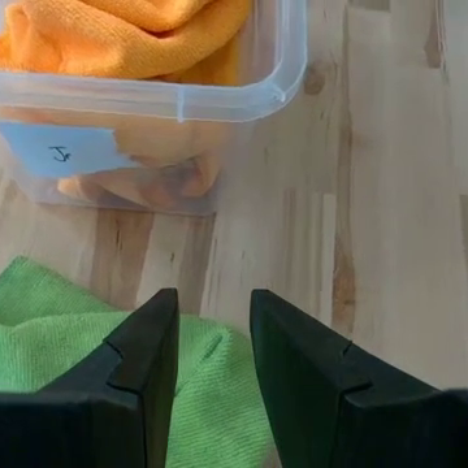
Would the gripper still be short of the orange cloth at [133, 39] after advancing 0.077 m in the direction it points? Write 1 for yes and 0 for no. 1
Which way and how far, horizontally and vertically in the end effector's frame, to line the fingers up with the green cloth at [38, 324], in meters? left: 0.094 m, down: 0.076 m
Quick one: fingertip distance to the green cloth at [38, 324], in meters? 0.168 m
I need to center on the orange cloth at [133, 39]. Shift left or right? left
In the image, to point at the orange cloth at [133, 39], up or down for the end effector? up
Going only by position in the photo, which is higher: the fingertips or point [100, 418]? the fingertips
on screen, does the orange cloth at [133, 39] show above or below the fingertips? above
